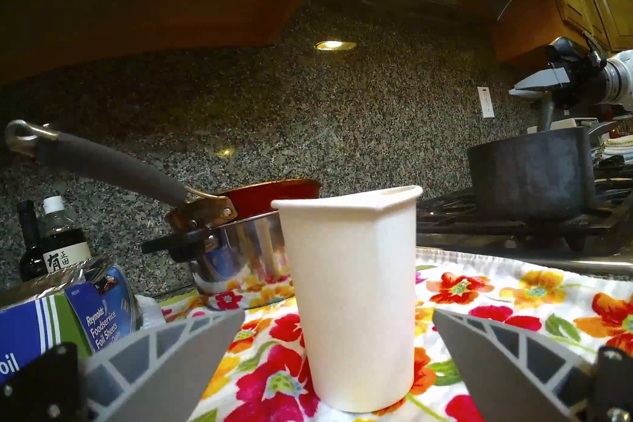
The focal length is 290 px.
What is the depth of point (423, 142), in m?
0.83
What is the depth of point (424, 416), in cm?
13.1
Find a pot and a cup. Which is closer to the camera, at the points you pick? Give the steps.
Pot: at (536, 176), depth ~ 30.5 cm
Cup: at (350, 244), depth ~ 11.6 cm
Comparison: 11.6 < 30.5
Closer to the camera: cup
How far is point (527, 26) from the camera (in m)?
0.88
